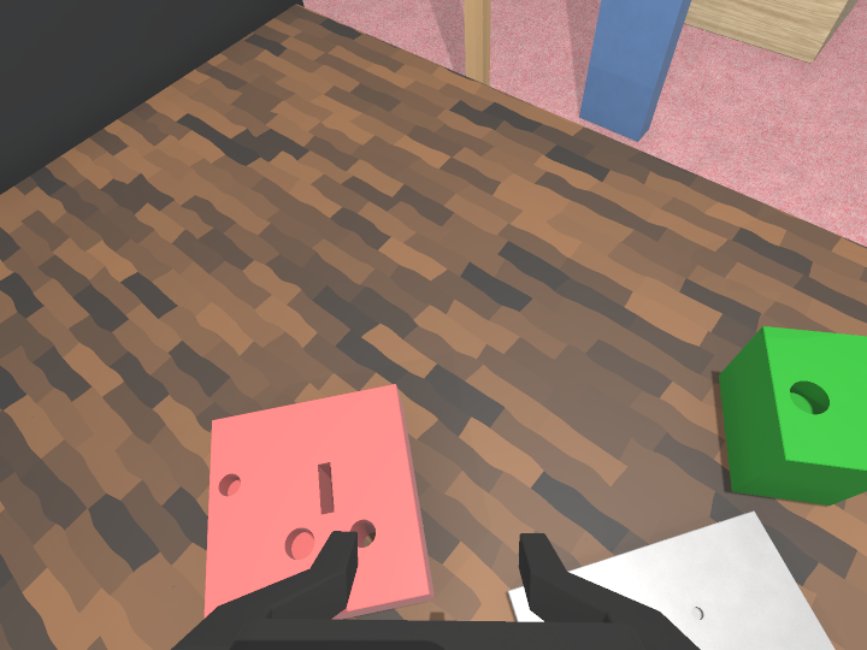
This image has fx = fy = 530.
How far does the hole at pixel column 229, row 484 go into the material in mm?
Approx. 15 millimetres.
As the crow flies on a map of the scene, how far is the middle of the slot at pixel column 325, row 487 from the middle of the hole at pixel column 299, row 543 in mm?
Approx. 36 millimetres.
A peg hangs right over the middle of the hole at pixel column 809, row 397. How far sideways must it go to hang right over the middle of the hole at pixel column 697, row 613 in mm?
Approx. 133 millimetres.
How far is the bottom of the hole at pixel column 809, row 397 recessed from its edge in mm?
Approx. 18 millimetres.
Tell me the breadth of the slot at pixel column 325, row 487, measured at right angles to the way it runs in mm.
Approx. 9 millimetres.
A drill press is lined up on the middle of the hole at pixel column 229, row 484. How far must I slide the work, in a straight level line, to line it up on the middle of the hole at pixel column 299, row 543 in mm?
Approx. 64 millimetres.
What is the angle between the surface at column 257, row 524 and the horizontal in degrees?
Approx. 0°.
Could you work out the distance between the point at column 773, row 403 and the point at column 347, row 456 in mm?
Approx. 271 millimetres.
